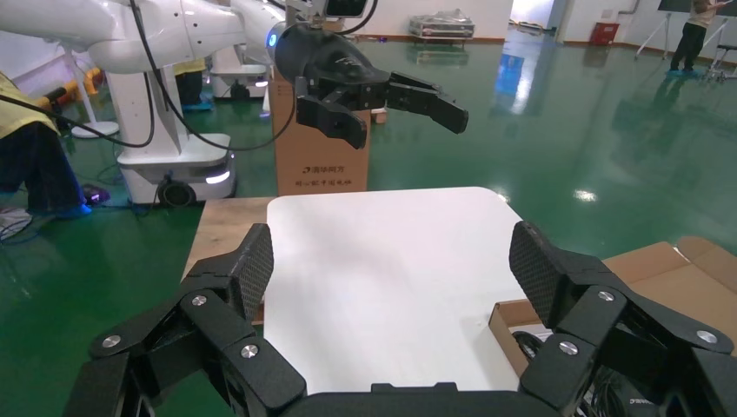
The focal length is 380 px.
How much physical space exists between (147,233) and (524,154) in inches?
108.04

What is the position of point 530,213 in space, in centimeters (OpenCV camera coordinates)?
(98.8, 0.3, 234.2)

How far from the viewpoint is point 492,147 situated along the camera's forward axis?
10.425ft

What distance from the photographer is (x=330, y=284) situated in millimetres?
683

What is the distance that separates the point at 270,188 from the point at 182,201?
1.760ft

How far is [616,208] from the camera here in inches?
94.80

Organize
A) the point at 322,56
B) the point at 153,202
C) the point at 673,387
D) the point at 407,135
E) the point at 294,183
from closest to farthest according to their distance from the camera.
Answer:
the point at 673,387 < the point at 322,56 < the point at 294,183 < the point at 153,202 < the point at 407,135

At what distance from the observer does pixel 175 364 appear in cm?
9.6

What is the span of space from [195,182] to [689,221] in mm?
3041

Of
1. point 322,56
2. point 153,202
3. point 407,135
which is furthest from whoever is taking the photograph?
point 407,135

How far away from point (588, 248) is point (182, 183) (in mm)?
2358

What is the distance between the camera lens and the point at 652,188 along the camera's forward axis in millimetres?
2636

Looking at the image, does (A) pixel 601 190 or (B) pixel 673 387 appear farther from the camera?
(A) pixel 601 190

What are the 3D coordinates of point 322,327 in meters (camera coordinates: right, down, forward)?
(-0.076, 0.181, 0.601)

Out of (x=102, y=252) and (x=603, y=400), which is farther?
(x=102, y=252)

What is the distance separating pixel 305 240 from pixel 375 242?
147 millimetres

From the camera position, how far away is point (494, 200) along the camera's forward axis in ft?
3.07

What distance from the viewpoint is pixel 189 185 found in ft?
7.51

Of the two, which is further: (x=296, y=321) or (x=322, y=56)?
(x=296, y=321)

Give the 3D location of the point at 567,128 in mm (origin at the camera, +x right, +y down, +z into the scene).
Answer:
(1864, -803, 3568)

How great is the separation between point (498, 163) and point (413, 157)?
653mm

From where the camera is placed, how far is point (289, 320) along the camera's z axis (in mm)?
610

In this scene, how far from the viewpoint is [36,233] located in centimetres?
208.2
